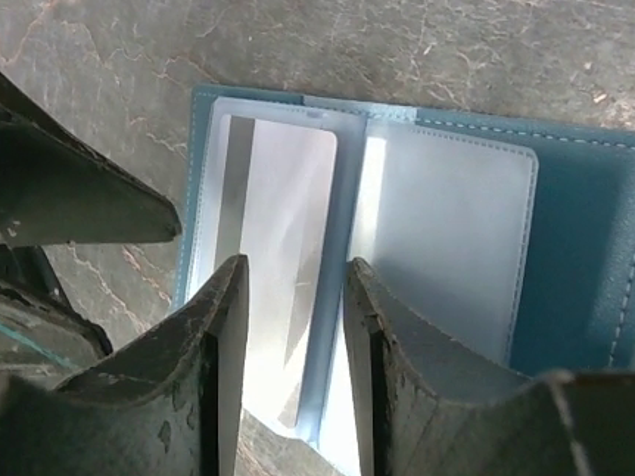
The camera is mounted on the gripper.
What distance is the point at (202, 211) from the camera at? ~0.197 metres.
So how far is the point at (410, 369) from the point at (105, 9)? ~0.251 metres.
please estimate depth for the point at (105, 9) ~0.265 metres.
